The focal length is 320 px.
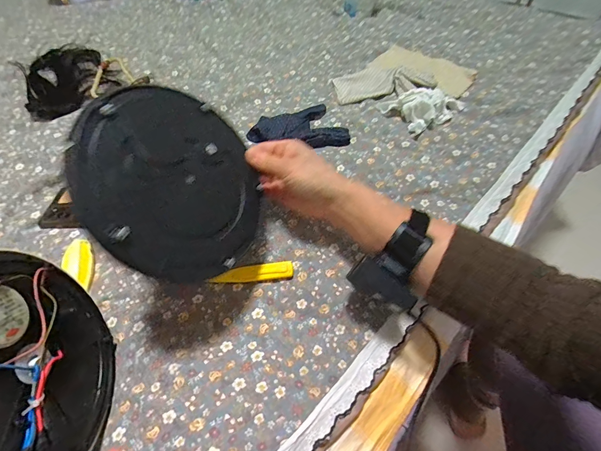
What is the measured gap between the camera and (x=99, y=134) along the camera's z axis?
25.3 centimetres

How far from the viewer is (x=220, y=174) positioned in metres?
0.34

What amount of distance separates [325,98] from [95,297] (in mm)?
496

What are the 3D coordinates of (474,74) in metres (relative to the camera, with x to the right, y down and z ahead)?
(0.304, -0.263, 0.557)

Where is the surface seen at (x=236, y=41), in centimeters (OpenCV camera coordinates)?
(-15.2, -44.0, 76.1)

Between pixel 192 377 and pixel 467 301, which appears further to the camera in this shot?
pixel 192 377

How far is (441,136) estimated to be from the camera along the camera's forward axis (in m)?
0.52

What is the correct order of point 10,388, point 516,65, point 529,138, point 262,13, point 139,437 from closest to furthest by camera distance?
point 10,388 → point 139,437 → point 529,138 → point 516,65 → point 262,13

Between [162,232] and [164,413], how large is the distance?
18.1cm

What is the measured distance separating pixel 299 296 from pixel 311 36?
2.118 ft

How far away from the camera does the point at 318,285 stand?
39.1 cm

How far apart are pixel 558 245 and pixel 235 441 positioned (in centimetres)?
131.6

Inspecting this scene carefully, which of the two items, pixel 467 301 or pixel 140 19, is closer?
pixel 467 301

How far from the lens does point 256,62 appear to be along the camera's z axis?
69.6cm

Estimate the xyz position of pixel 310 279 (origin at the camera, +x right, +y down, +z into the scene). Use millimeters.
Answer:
(12, 66, 394)

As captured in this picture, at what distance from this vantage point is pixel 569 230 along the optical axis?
109.1cm

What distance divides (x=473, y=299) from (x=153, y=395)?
331 millimetres

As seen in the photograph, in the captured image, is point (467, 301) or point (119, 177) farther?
point (467, 301)

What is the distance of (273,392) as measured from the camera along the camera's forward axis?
331mm

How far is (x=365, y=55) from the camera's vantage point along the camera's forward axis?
673 millimetres

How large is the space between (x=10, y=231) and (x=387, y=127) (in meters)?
0.59

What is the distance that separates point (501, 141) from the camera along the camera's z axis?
0.50 metres

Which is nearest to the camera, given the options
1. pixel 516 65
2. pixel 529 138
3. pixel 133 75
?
pixel 529 138
